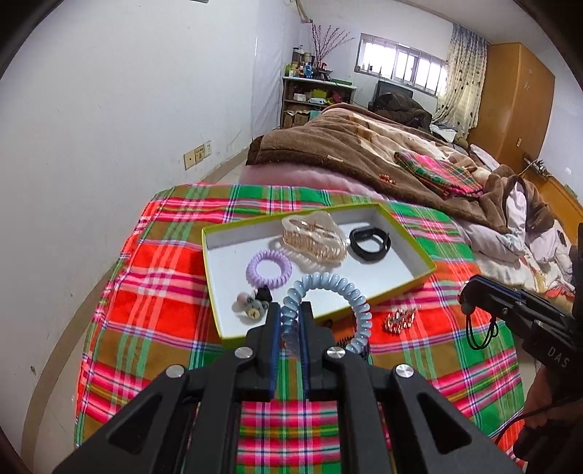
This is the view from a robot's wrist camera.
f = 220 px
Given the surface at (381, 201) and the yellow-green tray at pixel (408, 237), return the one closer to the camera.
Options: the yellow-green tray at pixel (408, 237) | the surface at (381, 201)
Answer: the yellow-green tray at pixel (408, 237)
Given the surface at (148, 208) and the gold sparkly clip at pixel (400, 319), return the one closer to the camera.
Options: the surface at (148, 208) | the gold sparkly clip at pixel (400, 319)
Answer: the gold sparkly clip at pixel (400, 319)
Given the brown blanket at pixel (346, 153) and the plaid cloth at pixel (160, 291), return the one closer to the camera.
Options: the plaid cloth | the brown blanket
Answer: the plaid cloth
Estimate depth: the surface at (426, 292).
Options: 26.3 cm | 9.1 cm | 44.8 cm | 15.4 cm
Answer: 26.3 cm
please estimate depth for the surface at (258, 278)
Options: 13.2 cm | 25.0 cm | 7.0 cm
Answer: 25.0 cm
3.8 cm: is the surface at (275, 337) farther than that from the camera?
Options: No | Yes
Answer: Yes
